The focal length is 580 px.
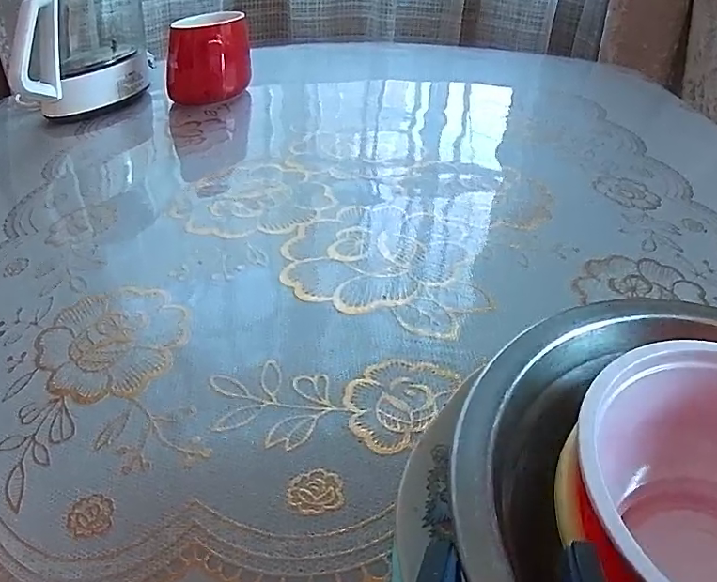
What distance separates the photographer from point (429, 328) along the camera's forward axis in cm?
28.3

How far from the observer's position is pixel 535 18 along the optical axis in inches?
39.47

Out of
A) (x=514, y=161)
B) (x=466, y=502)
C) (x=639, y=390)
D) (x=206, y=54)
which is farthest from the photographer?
(x=206, y=54)

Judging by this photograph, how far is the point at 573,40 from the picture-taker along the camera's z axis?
3.358ft

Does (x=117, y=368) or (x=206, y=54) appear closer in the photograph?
(x=117, y=368)

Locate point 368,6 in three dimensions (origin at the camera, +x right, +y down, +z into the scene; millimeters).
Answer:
(-12, -522, 969)

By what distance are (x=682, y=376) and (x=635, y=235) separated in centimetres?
24.5

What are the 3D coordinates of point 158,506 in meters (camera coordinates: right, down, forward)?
(-0.081, 0.077, 0.202)

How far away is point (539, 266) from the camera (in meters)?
0.33

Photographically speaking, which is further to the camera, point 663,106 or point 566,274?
point 663,106

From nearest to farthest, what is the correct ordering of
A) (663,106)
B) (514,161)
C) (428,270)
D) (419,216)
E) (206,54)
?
(428,270) < (419,216) < (514,161) < (206,54) < (663,106)

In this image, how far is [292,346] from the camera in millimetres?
273

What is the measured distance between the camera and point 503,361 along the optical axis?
0.517 ft

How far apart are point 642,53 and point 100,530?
1081mm

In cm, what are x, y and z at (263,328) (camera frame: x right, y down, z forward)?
(-4.7, 1.7, 28.4)

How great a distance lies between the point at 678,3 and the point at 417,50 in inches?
20.32

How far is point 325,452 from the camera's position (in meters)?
0.22

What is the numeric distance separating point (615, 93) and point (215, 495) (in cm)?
69.0

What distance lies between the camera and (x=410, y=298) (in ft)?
0.99

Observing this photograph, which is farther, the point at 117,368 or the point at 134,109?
the point at 134,109

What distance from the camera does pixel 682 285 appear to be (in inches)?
12.62

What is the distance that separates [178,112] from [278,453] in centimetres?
44.3

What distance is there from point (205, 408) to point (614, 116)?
0.55 meters
